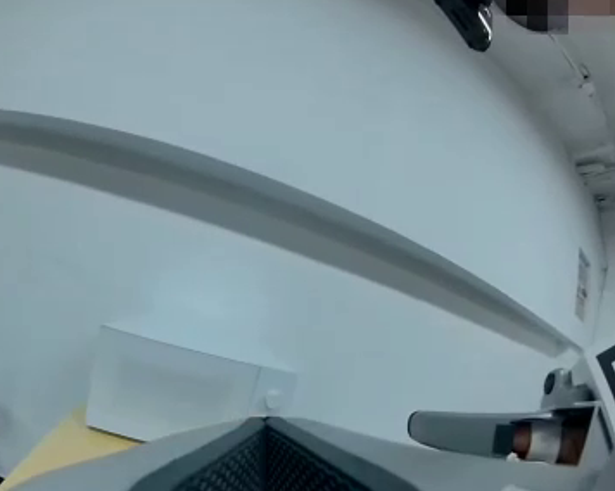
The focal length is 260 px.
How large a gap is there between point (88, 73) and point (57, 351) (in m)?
0.95

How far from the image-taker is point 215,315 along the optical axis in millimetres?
800

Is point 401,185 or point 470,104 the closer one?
point 401,185

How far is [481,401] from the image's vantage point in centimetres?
122.9

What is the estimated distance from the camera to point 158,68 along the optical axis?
70.4 centimetres

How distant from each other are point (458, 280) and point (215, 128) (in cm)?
118.8

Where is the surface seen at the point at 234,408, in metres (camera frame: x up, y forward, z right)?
(-0.361, 0.487, -0.154)

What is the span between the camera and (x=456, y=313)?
1.19 m

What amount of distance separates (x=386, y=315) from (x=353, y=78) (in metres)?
0.93

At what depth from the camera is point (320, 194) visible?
0.83 metres

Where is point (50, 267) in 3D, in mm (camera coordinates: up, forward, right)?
(-35, 616, -845)

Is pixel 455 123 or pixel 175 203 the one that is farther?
pixel 455 123

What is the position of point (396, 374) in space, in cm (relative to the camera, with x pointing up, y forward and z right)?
(-53.3, 102.6, 39.9)

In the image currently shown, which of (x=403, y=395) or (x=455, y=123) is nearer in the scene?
(x=403, y=395)

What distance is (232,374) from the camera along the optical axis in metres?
0.50

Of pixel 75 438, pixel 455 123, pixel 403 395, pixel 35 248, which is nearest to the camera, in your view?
pixel 75 438

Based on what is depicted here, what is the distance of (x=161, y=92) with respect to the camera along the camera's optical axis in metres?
0.70

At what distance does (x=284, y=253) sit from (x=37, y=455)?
2.882 feet

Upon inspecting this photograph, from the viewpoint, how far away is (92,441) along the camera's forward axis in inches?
13.05

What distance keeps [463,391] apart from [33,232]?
203.5cm

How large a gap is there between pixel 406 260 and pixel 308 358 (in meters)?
0.58

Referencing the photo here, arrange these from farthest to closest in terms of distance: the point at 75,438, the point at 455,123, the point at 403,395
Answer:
the point at 455,123, the point at 403,395, the point at 75,438

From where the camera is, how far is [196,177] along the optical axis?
846 millimetres
